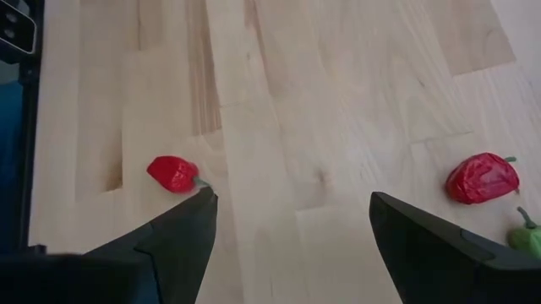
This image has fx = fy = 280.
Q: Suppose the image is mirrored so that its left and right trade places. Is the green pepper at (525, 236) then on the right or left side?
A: left
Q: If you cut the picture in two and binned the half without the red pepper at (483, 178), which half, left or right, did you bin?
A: left
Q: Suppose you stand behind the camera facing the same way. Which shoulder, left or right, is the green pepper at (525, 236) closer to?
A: right
